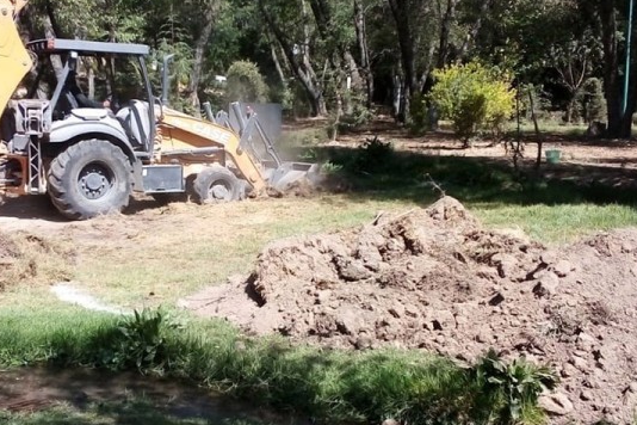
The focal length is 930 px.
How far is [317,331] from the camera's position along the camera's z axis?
7.66 m

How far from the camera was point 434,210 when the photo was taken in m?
9.34

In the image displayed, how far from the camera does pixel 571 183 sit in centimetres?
1480

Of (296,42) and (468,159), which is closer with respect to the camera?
(468,159)

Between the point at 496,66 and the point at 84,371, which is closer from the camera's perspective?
the point at 84,371

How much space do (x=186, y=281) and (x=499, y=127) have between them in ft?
37.7

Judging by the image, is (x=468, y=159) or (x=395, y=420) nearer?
(x=395, y=420)

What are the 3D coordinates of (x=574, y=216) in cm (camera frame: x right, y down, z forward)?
(326, 5, 1206)

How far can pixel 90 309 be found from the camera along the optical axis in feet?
27.7

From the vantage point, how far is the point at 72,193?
41.3ft

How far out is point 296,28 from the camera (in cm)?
3493

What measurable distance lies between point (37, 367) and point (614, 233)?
16.6 ft

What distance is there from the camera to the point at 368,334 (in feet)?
24.7

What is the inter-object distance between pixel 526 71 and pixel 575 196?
8.71m

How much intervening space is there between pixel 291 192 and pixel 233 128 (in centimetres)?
157

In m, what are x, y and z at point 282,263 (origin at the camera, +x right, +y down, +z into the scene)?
(-0.34, 0.47, 8.60)

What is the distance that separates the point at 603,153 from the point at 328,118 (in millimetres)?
8715

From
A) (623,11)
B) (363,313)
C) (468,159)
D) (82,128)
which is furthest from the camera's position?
(623,11)

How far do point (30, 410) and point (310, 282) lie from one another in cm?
307

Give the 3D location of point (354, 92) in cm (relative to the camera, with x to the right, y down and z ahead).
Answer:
(115, -383, 2976)

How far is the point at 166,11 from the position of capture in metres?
27.4

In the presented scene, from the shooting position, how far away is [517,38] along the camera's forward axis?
24.8 meters

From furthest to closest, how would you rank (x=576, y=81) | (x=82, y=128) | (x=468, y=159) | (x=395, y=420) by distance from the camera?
1. (x=576, y=81)
2. (x=468, y=159)
3. (x=82, y=128)
4. (x=395, y=420)
